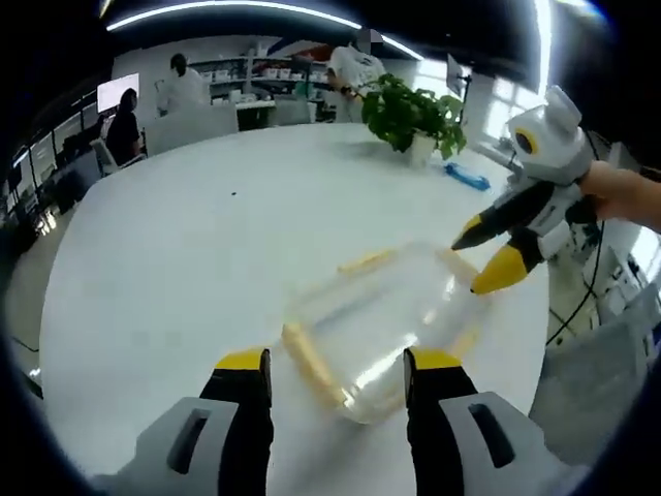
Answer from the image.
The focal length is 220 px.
What's the camera's distance to the worktop @ (186, 248) (inches)? -> 10.4 inches
Tell me the distance between the worktop @ (186, 248) and the point at (314, 234). Measure in inches. -> 7.7 inches
Report the depth value at the point at (448, 197). Measure in inches. -> 20.1 inches
Depth of the point at (298, 200) from the viewer (inches)? -> 15.4 inches
How far does the point at (482, 195) lie from the point of view of this shot (inches)? -> 23.2 inches
Compared with the point at (412, 303), is the point at (501, 181) closer to the camera? Reply YES or NO. -> NO
How far into the scene is the point at (333, 186), counting from the camera (inches)? -> 17.9 inches
